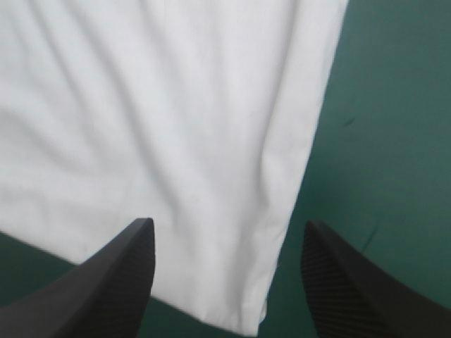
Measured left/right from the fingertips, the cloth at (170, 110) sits 39 mm left.
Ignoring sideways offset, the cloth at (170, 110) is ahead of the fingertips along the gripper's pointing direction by 128 mm.
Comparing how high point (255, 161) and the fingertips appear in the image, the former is higher.
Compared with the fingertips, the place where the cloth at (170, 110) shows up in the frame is higher.
